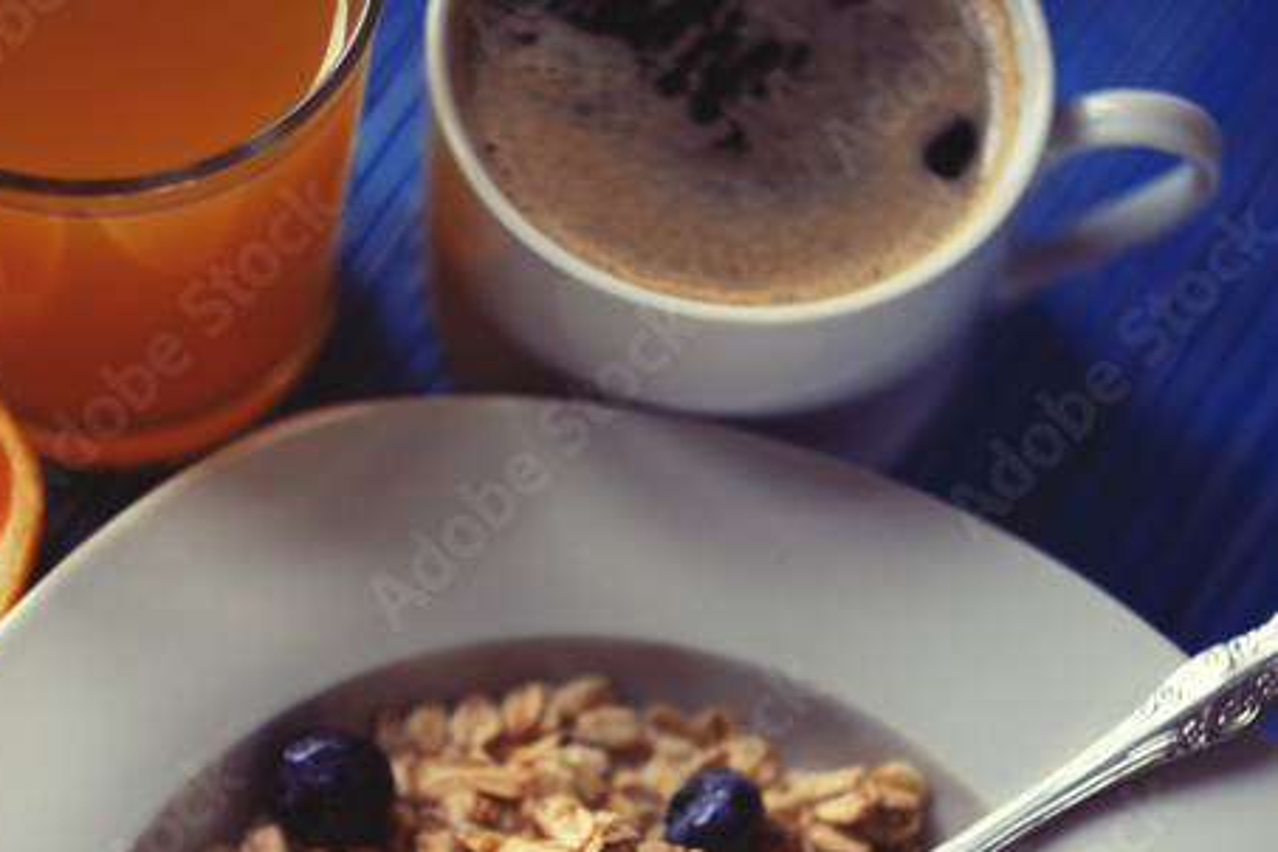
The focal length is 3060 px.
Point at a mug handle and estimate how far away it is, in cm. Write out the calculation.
Pixel: (1135, 204)
Edge pixels: (1005, 300), (1194, 105)
Apparent size = sqrt((1194 - 1005)^2 + (300 - 105)^2) = 272 px
Physical size ≈ 3.4 cm
Depth = focal length * physical size / apparent size = 3060 * 3.4 / 272 = 38.2 cm
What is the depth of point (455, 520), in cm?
38.9
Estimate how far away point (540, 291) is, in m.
0.38
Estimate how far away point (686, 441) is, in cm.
39.1
